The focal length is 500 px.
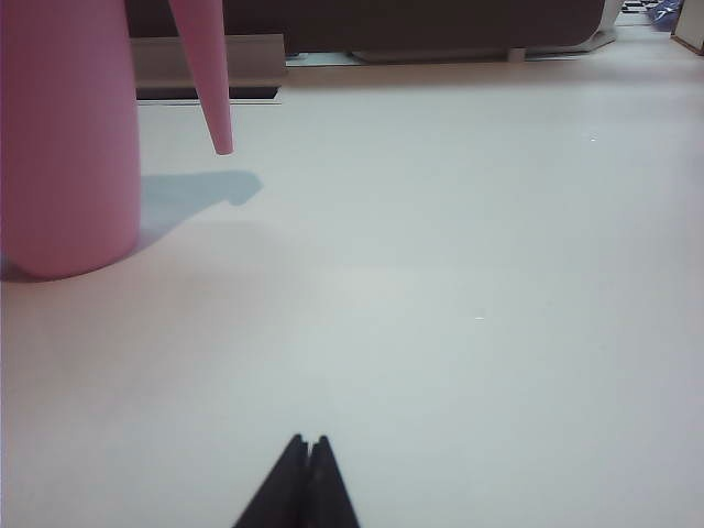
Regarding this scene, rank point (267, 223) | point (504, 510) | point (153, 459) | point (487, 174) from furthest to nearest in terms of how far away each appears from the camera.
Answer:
1. point (487, 174)
2. point (267, 223)
3. point (153, 459)
4. point (504, 510)

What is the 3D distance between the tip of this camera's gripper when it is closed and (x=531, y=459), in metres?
0.164

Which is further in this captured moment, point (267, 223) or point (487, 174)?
point (487, 174)

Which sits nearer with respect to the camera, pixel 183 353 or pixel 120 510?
pixel 120 510

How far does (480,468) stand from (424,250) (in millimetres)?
168

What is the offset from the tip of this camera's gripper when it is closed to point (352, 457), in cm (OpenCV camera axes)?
(0.6, 5.2, 13.3)

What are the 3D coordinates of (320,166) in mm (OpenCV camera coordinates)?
(-36, -91, 475)

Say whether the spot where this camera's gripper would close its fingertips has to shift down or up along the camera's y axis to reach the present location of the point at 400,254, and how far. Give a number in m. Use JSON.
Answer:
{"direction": "up", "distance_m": 0.043}

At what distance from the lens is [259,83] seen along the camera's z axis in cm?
69.0

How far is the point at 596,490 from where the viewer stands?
0.213 m

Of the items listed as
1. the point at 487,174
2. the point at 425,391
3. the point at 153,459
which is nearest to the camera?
the point at 153,459

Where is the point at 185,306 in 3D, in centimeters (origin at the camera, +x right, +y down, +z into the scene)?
(-11.0, 2.8, 31.8)

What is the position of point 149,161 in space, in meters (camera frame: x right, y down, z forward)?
(-0.208, -0.101, 0.499)

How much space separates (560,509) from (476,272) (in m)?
0.160

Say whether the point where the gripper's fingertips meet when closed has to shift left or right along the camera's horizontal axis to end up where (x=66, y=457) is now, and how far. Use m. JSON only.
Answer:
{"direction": "left", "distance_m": 0.127}

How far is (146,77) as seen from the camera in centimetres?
72.7

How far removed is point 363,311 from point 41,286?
0.725 feet

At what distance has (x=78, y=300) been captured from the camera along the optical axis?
0.327 m

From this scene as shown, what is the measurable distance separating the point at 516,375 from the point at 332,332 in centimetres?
10.4

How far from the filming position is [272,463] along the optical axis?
22.8 centimetres

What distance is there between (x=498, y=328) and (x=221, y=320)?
0.545ft

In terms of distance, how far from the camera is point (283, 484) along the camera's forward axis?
8.2 cm

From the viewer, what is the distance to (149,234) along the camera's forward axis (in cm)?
38.8

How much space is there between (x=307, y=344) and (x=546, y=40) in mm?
621

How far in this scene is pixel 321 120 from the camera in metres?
0.570

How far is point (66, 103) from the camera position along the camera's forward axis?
281 millimetres
